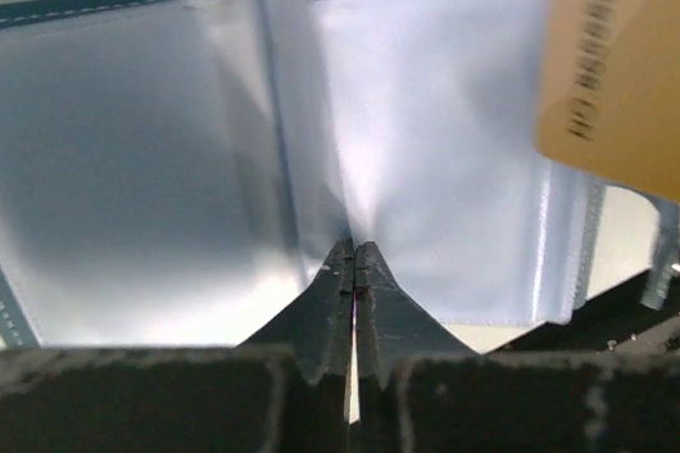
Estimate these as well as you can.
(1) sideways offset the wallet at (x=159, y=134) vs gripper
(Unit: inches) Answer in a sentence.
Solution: It comes to 1.8 inches left.
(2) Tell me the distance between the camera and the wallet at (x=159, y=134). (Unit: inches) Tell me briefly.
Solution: Roughly 5.2 inches from the viewpoint.
